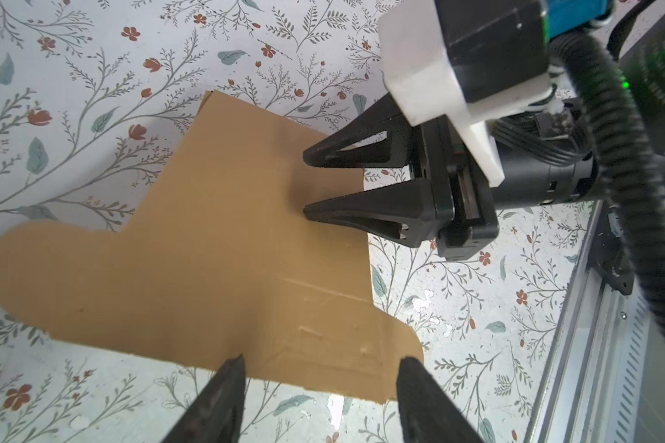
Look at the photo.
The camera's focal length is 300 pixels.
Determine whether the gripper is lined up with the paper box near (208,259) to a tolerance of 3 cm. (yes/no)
no
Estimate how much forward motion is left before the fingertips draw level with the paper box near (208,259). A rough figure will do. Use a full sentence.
The along-axis distance from the fingertips to the paper box near (208,259) works out to 6 cm.
